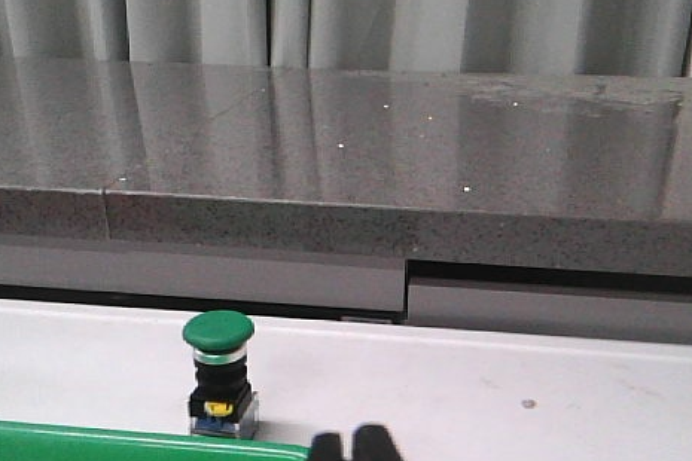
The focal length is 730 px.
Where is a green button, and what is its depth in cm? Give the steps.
Pixel: (220, 330)
Edge pixels: (183, 332), (253, 332)
Span in the image = 253 − 183 = 70 px
True span ≈ 3.7 cm
Depth = focal length × true span ÷ span in the image = 730 × 3.7 ÷ 70 = 38.6 cm
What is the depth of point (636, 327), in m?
0.541
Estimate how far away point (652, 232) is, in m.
0.493
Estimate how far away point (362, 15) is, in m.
0.949
